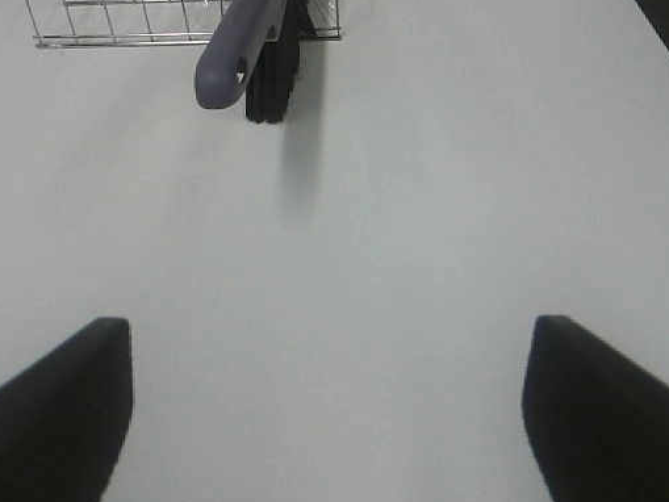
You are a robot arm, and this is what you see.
**Does the end effector need a leftward or rightward shift to align with the brush handle?**
left

**How far should the end effector advance along its axis to be level with the brush handle in inches?**
14.1

**Before grasping, in my camera's picture, do I need to go up or down to point straight at the brush handle?**
up

